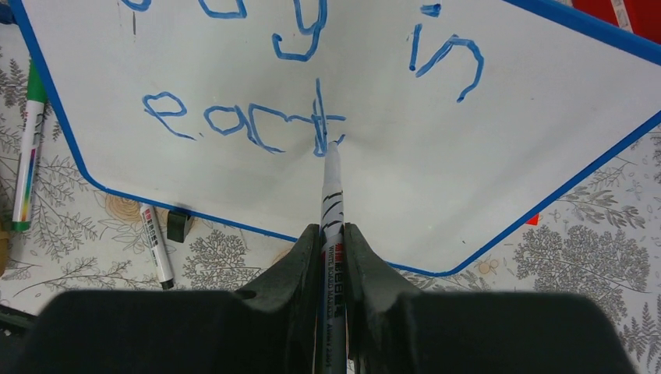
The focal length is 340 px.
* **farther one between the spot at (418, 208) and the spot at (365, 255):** the spot at (418, 208)
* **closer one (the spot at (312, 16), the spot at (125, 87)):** the spot at (312, 16)
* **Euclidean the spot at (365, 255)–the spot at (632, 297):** 39 cm
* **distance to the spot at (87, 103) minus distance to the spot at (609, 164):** -15 cm
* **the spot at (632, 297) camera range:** 35 cm
